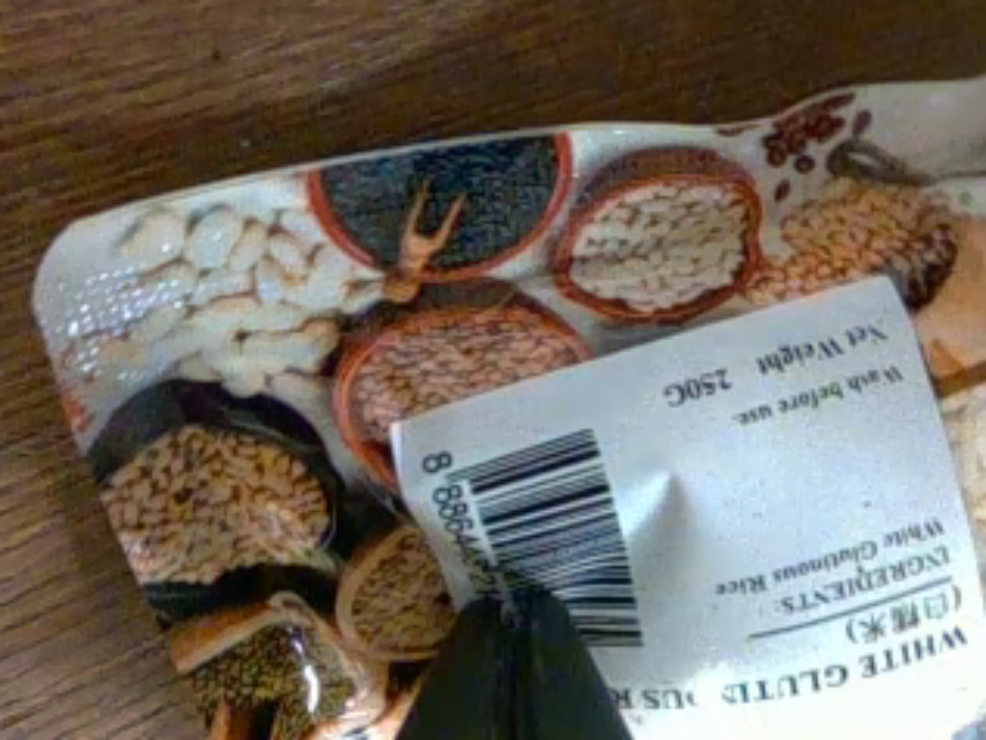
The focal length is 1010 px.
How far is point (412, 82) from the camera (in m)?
0.10
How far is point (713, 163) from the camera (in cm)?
9.9
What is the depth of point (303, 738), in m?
0.09
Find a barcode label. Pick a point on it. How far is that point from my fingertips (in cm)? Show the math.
Where the fingertips would meet: at (514, 650), depth ≈ 9.5 cm
Barcode label: at (542, 499), depth ≈ 9.2 cm
Ahead = object depth - fingertip depth = 9.2 - 9.5 = -0.3 cm
Right of the fingertips ≈ 0.3 cm
Down from the fingertips ≈ -1.5 cm
Distance = √(ahead² + right² + down²) = √((-0.3)² + 0.3² + (-1.5)²) = 1.6 cm
